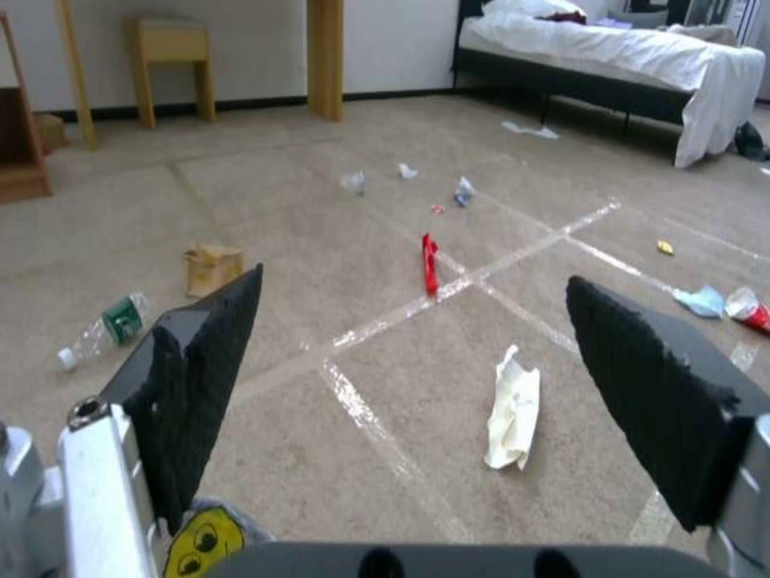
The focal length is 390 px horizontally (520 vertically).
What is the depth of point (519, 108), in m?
3.50
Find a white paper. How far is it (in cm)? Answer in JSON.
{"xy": [512, 422], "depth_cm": 75.2}
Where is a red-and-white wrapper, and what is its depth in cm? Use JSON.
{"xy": [744, 307], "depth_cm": 114.4}
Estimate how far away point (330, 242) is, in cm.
129.5
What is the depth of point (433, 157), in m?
2.12
